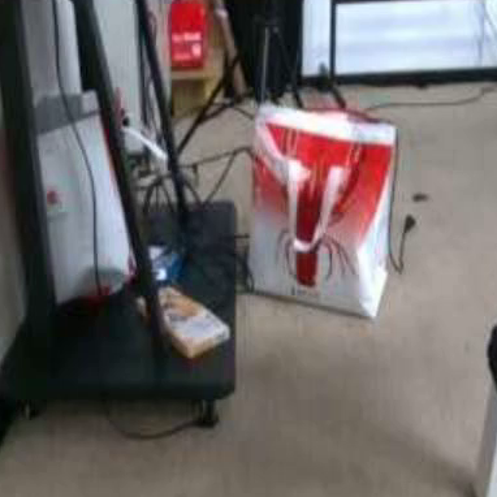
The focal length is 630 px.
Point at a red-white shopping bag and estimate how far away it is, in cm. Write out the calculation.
Location: (322, 160)
Endpoints: (253, 206), (388, 216)
Apparent size = sqrt((388 - 253)^2 + (216 - 206)^2) = 135 px
Real size ≈ 26.9 cm
Depth = focal length * real size / apparent size = 630 * 26.9 / 135 = 125.5 cm
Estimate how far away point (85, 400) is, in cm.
113.2
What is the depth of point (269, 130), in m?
1.287
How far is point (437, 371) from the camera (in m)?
1.144
